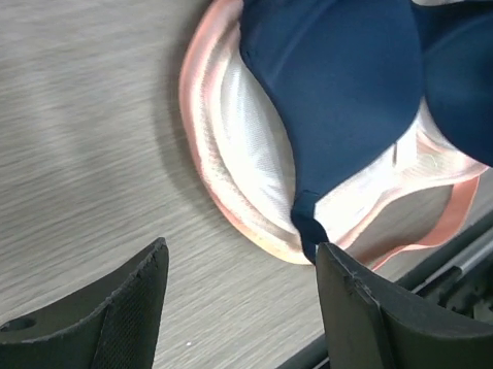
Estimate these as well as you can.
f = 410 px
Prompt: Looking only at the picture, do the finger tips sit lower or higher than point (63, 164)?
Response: lower

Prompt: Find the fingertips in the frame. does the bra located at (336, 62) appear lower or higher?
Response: higher

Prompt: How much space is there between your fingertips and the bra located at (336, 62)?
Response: 5.3 inches

